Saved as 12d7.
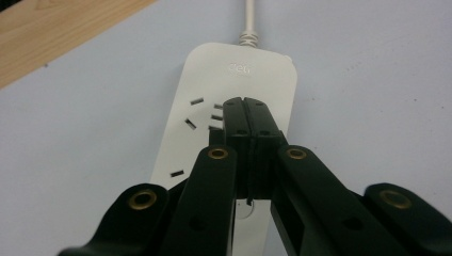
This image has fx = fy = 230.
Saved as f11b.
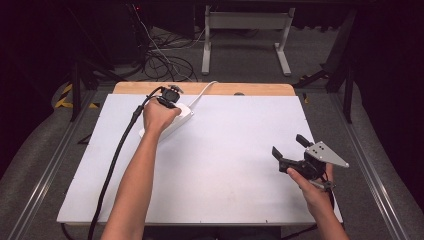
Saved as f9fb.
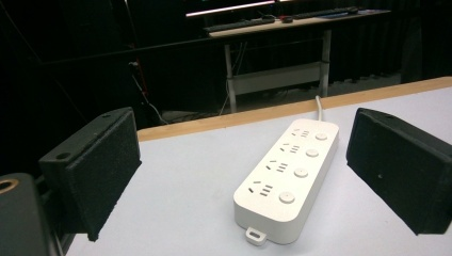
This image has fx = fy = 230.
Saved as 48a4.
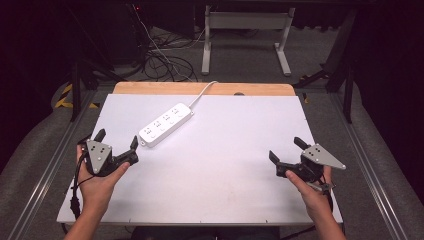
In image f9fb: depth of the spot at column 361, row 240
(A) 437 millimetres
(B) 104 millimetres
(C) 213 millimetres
(C) 213 millimetres
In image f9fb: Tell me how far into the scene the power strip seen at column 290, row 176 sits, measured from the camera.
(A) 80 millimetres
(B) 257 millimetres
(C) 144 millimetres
(B) 257 millimetres
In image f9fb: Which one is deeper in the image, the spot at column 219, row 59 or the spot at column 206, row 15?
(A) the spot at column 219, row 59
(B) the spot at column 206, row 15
(A) the spot at column 219, row 59
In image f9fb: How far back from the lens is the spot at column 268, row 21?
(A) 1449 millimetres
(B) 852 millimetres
(A) 1449 millimetres
